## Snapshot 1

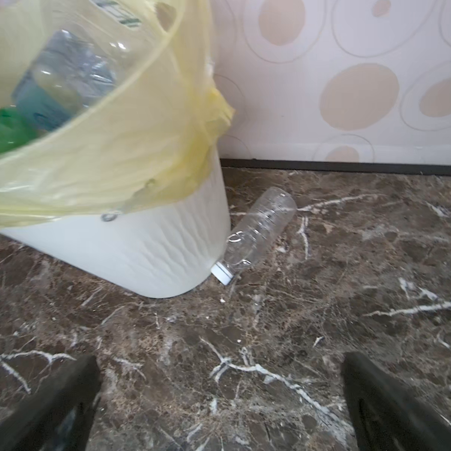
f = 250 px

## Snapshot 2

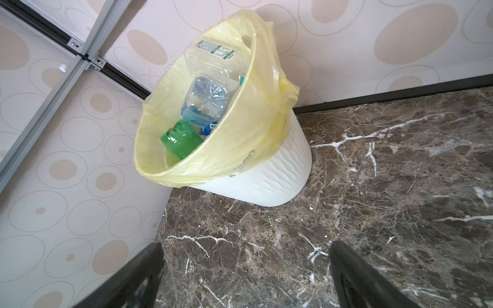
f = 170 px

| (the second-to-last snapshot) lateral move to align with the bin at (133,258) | left by 3.3 inches |
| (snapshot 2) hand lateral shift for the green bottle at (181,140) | left by 4.5 inches |
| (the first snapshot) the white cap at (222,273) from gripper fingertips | 10.7 inches |
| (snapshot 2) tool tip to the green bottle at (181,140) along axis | 9.0 inches |
